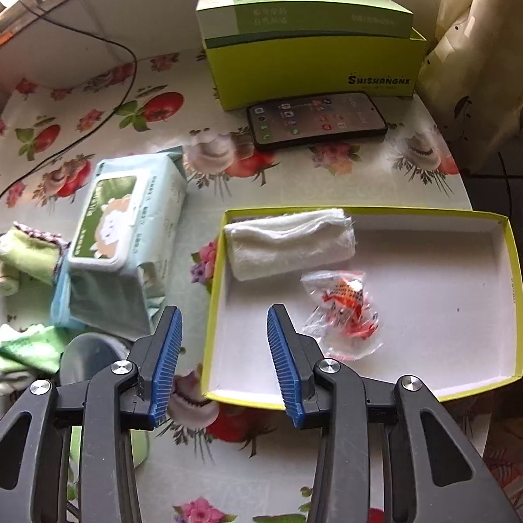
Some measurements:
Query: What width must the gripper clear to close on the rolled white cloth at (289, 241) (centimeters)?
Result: 4.7 cm
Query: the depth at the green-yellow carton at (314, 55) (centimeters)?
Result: 25.4 cm
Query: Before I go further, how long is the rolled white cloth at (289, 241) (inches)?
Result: 4.2 in
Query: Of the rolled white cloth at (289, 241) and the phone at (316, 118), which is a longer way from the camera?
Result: the phone
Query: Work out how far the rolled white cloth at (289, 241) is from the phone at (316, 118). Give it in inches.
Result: 6.6 in
